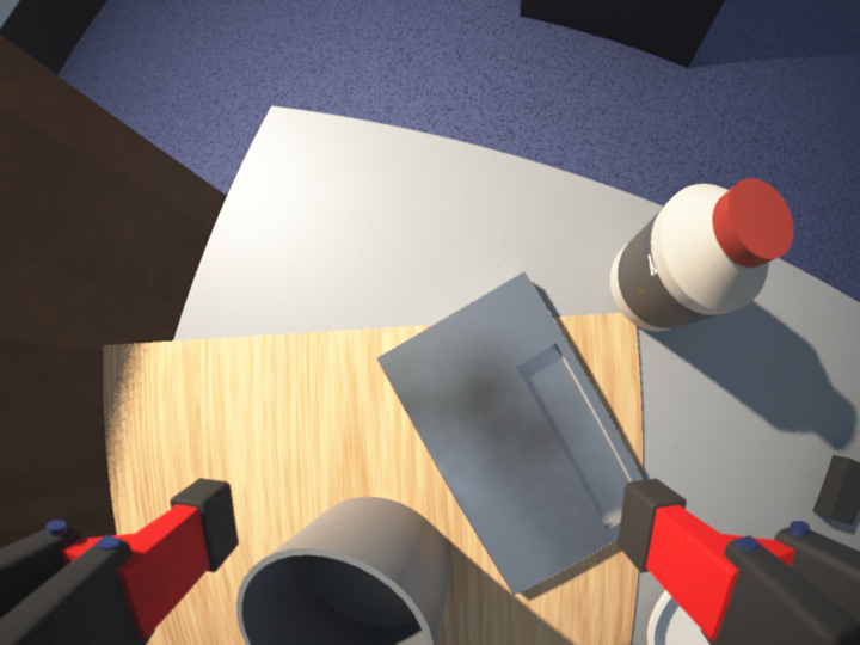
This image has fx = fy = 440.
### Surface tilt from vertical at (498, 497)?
90°

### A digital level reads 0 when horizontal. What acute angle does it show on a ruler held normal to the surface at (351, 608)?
90°

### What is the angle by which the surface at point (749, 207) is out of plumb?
90°

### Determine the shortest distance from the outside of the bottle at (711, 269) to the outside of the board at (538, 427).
3.8 cm

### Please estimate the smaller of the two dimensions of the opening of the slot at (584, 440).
2.5 cm

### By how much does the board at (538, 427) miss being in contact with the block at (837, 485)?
13.4 cm

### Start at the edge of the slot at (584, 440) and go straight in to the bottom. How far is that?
0.7 cm

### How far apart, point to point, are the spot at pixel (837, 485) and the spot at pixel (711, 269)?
20.9 cm

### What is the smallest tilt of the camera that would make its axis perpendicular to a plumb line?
80°

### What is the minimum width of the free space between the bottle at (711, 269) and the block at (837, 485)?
15.9 cm

